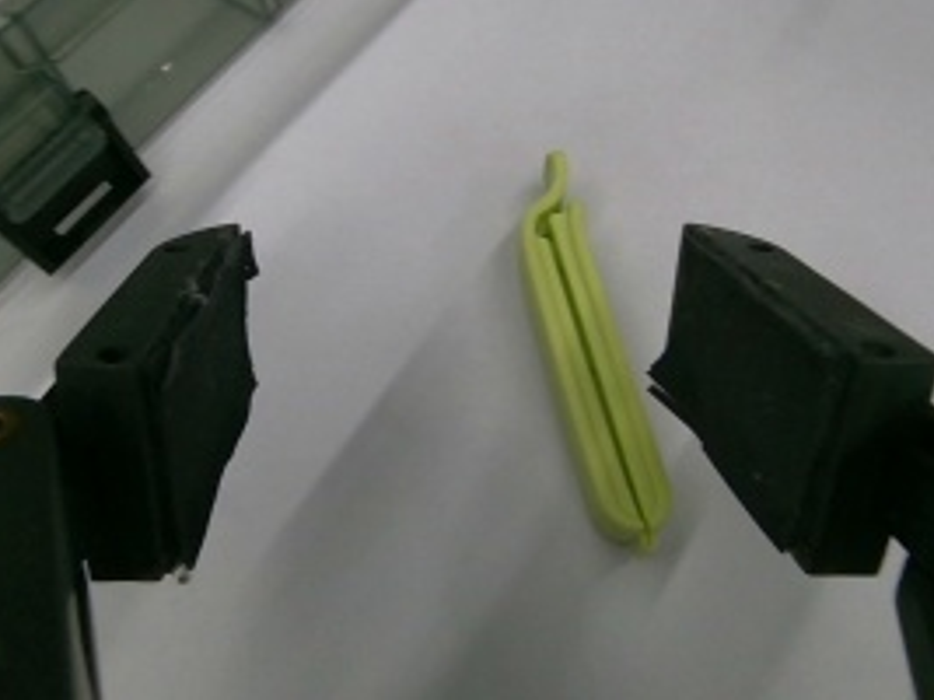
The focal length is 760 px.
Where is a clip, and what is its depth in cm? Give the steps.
Position in the image: (596, 386)
Opposite edges: (537, 199), (646, 549)
Apparent span = sqrt((646 - 537)**2 + (549 - 199)**2) = 367 px
Actual span ~ 5.8 cm
Depth = focal length * actual span / apparent span = 760 * 5.8 / 367 = 12.0 cm
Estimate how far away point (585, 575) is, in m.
0.115
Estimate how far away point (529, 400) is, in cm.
12.7
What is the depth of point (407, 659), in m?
0.112
